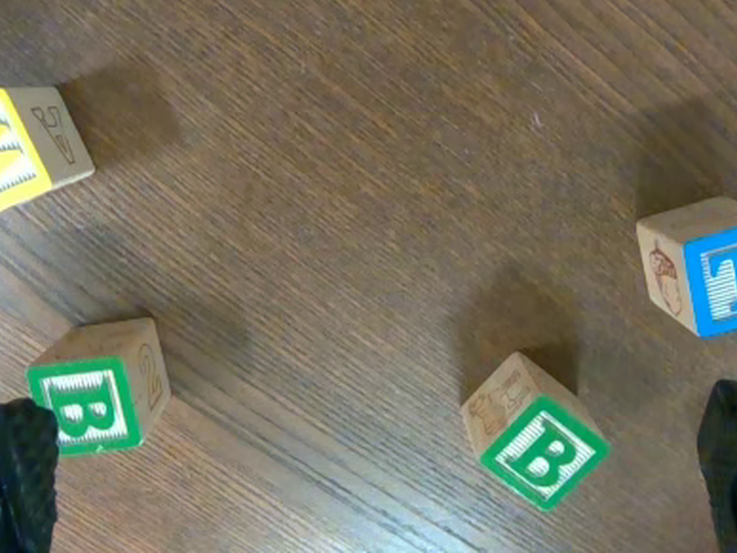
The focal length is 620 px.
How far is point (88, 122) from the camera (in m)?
0.20
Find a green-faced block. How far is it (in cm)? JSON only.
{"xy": [538, 441], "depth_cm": 18.7}
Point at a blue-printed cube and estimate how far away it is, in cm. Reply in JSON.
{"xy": [715, 246], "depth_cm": 17.4}
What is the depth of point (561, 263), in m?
0.21
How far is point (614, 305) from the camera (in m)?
0.21
